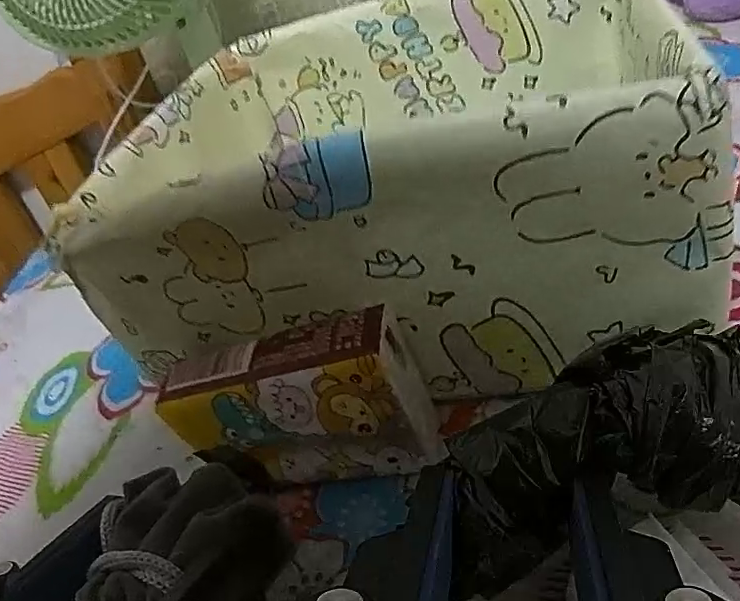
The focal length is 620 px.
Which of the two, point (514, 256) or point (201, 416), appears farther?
point (201, 416)

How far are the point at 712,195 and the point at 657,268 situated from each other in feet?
0.083

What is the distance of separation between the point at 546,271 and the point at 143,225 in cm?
10.7

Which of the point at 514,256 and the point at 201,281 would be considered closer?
the point at 514,256

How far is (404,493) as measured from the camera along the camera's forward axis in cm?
17.8

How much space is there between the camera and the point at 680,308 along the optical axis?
0.149 metres

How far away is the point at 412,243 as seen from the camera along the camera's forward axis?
152 mm

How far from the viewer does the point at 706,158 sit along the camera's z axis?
11.8cm

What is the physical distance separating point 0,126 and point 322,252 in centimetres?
75.6

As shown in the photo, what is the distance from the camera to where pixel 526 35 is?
9.55 inches

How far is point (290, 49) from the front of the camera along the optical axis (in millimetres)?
272

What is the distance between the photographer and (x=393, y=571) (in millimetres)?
86

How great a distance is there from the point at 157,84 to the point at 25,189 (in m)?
0.288

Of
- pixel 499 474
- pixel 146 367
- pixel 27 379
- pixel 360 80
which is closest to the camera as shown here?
pixel 499 474

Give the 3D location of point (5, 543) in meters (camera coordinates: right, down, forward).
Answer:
(-0.171, 0.102, 0.227)

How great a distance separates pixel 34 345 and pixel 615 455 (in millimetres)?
355

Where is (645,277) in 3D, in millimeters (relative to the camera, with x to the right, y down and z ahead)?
(69, -6, 145)

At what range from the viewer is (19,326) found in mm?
379

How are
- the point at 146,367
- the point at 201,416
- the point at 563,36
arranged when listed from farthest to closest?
the point at 563,36 > the point at 146,367 > the point at 201,416

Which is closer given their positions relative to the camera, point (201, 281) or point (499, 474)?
point (499, 474)

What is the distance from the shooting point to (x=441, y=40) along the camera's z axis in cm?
25.4

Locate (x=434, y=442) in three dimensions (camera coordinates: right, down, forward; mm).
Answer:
(18, 41, 177)

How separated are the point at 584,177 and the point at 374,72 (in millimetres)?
167
